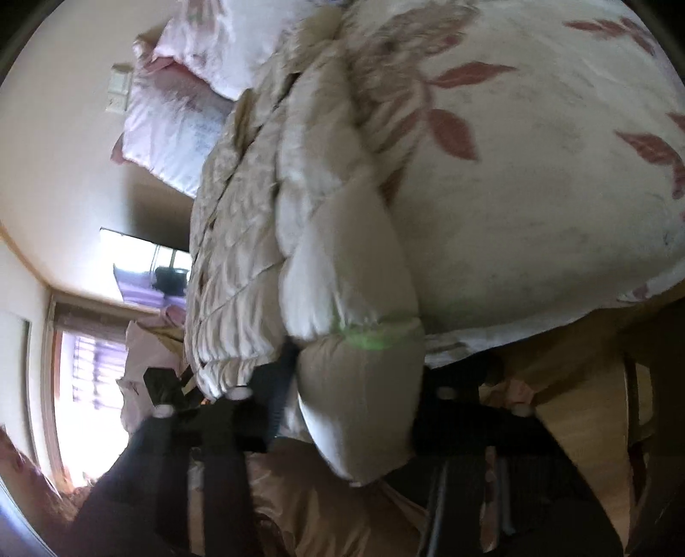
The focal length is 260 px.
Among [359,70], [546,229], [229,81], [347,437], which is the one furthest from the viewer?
[229,81]

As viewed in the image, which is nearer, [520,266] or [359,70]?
[520,266]

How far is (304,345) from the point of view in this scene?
0.100 meters

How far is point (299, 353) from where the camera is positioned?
100 millimetres

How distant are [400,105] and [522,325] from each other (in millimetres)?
114

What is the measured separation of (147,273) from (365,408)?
336.3 centimetres

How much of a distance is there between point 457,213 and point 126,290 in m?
3.400

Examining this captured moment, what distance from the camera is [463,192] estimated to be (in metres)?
0.078

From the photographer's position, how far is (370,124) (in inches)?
4.78

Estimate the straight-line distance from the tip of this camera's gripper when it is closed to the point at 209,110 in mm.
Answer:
640

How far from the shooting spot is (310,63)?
188 millimetres

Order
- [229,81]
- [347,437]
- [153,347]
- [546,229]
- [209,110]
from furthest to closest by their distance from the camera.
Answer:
1. [153,347]
2. [209,110]
3. [229,81]
4. [347,437]
5. [546,229]

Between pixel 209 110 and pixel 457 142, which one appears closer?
pixel 457 142

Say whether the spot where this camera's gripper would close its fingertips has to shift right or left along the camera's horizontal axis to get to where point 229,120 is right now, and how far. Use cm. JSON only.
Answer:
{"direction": "left", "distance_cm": 18.0}

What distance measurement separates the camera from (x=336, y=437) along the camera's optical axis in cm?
7.8

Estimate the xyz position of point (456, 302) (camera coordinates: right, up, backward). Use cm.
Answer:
(3.5, -0.7, -7.7)

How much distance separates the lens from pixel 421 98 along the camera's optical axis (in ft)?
0.326

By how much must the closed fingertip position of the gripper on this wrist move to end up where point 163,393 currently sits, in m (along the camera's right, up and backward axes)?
(-0.341, -0.178, -0.250)

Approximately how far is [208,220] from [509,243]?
1.355 feet

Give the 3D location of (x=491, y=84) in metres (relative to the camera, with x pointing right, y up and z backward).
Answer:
(0.059, 0.078, -0.070)

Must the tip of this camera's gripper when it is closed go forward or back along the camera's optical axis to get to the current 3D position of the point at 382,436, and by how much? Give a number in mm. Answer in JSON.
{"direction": "back", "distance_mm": 54}

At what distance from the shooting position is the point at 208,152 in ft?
1.872

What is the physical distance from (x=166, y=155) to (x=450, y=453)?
2.781ft

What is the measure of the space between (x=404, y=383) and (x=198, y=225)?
0.477 m

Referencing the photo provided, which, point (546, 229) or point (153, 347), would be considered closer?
point (546, 229)

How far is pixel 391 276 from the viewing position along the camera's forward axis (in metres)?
0.080

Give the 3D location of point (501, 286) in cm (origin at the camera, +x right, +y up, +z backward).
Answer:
(4.6, -0.2, -6.7)
